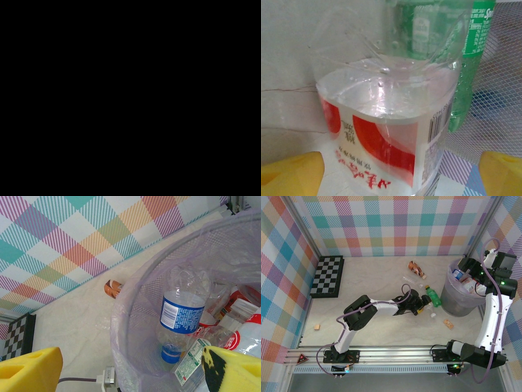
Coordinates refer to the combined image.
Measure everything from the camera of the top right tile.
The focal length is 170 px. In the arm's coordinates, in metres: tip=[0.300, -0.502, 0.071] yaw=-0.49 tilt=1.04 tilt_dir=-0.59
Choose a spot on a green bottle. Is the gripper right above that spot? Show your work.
Green bottle: at (477, 41)
Spot straight below the gripper: (401, 160)
Error right in the picture ≈ 0.061 m
Error up in the picture ≈ 0.052 m
Picture right, in the arm's axes = (cos(yaw), sin(yaw)) = (cos(-0.49), sin(-0.49)) = (0.882, -0.471)
Picture up, in the arm's axes = (-sin(yaw), cos(yaw)) = (0.471, 0.882)
Move = error right · picture right + error up · picture up = 0.061 · (0.882, -0.471) + 0.052 · (0.471, 0.882) = (0.078, 0.017) m
New position = tip + move = (0.300, -0.502) + (0.078, 0.017) = (0.378, -0.485) m
Length of the move = √(0.078² + 0.017²) = 0.080 m
Lined up (within 0.02 m)? 0.080 ≥ 0.02, so no
